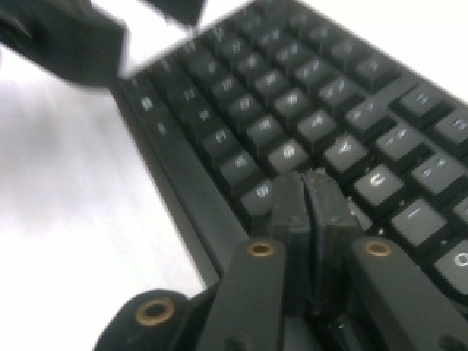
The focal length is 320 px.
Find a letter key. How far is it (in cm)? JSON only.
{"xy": [285, 157], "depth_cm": 13.4}
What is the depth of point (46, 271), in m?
0.152
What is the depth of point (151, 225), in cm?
15.4
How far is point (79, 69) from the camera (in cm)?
8.7
